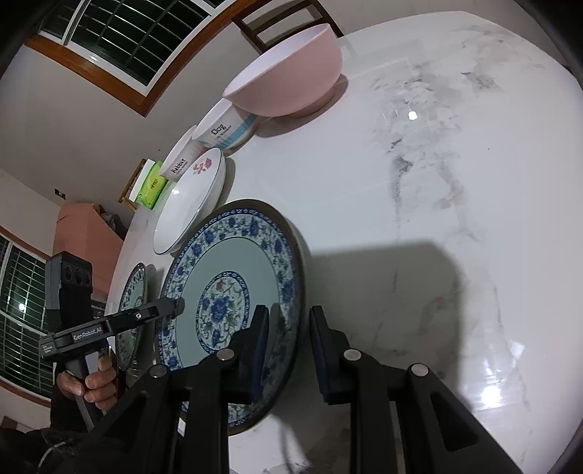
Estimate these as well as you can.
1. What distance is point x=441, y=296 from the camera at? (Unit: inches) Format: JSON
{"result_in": 3.5}
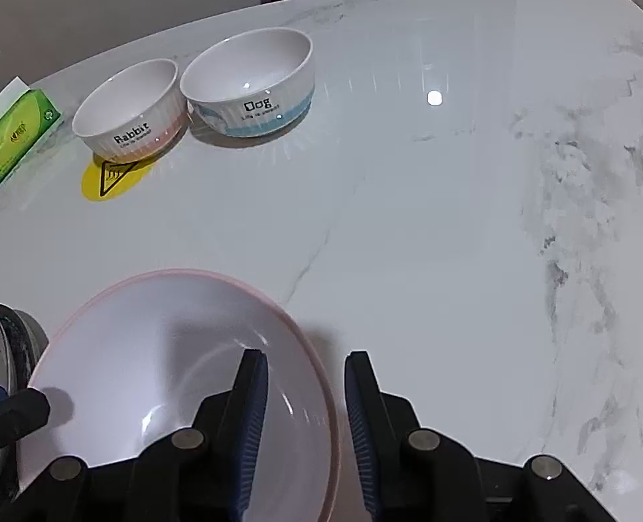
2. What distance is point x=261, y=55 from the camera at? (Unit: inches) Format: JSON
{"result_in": 13.4}
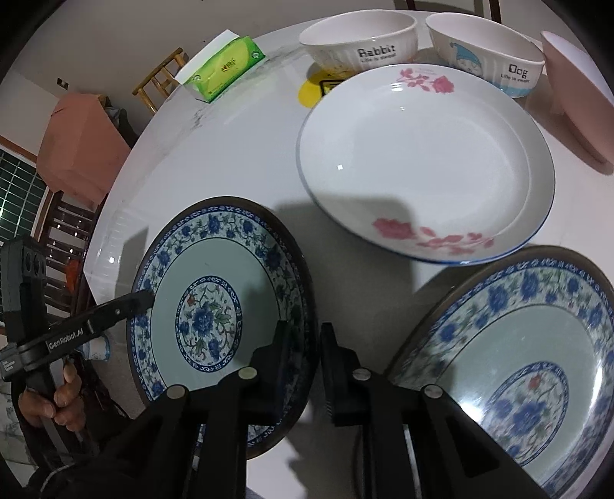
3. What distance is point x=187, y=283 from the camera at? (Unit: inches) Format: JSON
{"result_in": 6.9}
